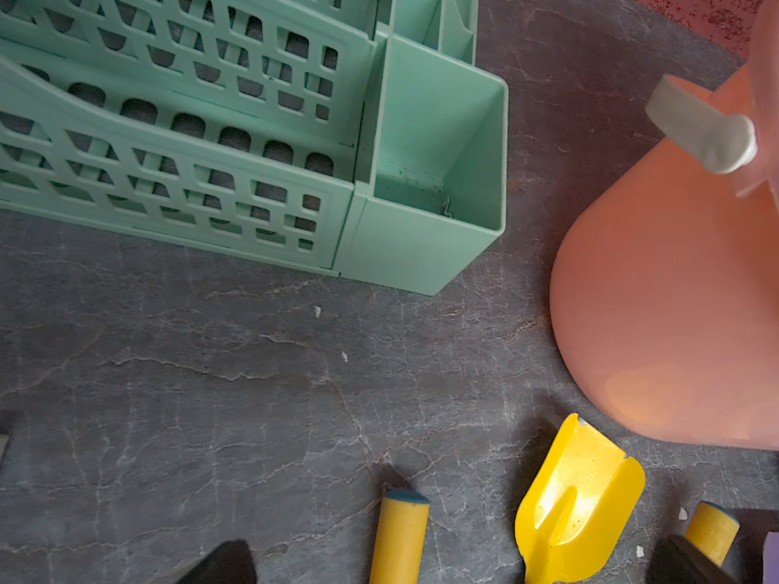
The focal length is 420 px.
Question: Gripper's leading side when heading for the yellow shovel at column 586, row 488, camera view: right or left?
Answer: Right

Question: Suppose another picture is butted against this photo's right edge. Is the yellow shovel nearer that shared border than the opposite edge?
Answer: Yes

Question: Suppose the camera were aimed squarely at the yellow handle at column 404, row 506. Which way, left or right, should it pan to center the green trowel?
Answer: Right

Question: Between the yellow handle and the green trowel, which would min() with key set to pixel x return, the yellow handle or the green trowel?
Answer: The yellow handle

